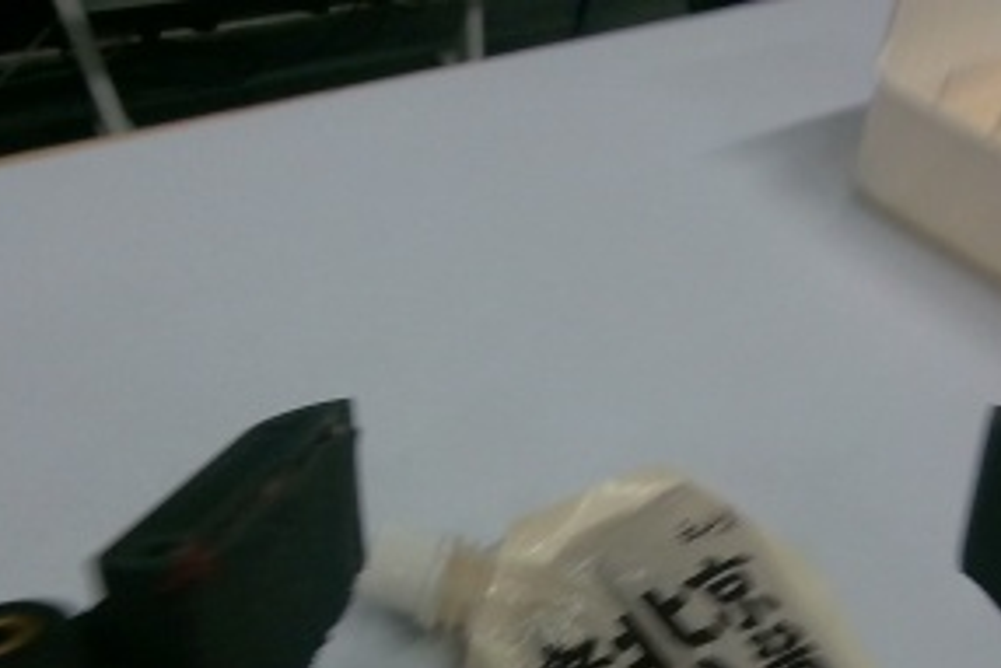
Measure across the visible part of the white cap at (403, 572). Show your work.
Actual span: about 1.7 cm
Edge pixels: (395, 610), (412, 532)
Apparent span = sqrt((412 - 395)^2 + (610 - 532)^2) = 80 px
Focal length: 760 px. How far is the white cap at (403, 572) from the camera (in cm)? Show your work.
Depth = focal length * actual span / apparent span = 760 * 1.7 / 80 = 16.1 cm
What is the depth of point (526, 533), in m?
0.181
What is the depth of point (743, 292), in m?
0.271
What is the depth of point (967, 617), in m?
0.187
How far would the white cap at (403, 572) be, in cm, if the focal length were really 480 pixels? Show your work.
Depth = focal length * actual span / apparent span = 480 * 1.7 / 80 = 10.2 cm
